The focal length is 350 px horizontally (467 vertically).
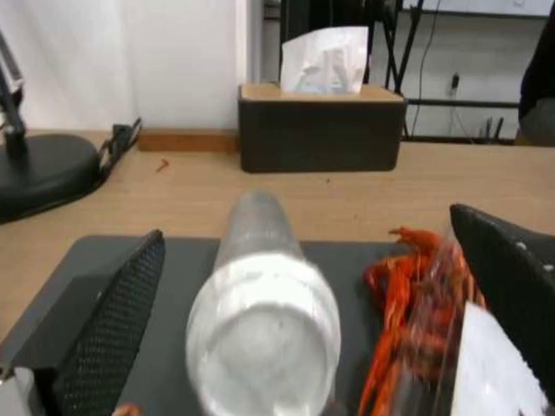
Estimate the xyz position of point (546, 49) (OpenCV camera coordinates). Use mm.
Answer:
(1263, -560, 1603)

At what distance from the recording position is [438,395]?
0.20 m

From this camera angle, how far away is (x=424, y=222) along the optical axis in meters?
0.40

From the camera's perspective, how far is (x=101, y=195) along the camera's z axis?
434 millimetres

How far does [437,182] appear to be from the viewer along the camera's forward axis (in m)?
0.48

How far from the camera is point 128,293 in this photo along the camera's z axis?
9.5 centimetres

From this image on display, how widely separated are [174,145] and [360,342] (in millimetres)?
384

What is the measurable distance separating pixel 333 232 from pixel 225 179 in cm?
16.6

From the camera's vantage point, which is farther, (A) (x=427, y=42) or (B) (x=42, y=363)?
(A) (x=427, y=42)

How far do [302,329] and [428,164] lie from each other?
422 millimetres

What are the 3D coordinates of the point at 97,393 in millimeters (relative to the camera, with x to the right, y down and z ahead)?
(-41, 32, 79)

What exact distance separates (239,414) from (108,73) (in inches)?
19.53

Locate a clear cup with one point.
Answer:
(263, 337)

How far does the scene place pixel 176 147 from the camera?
540 mm

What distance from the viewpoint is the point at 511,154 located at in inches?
22.45

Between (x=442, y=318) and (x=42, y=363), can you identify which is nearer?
(x=42, y=363)

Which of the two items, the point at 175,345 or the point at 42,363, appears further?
the point at 175,345

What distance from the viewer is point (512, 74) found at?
2630mm
